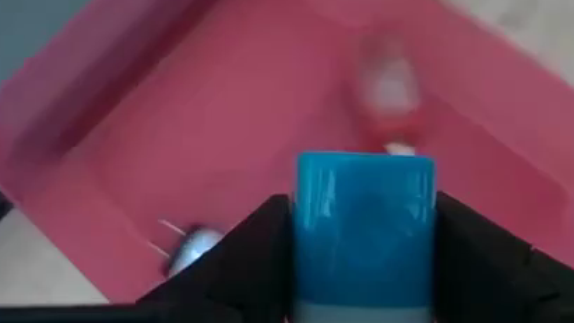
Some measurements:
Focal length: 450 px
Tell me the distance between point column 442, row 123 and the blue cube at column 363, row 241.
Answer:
18.0 centimeters
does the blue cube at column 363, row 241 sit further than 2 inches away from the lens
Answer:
yes
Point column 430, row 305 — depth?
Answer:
8.3 centimeters
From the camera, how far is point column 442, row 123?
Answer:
24.4 centimeters
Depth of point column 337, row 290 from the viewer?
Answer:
8.3 centimeters
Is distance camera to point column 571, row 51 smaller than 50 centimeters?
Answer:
yes
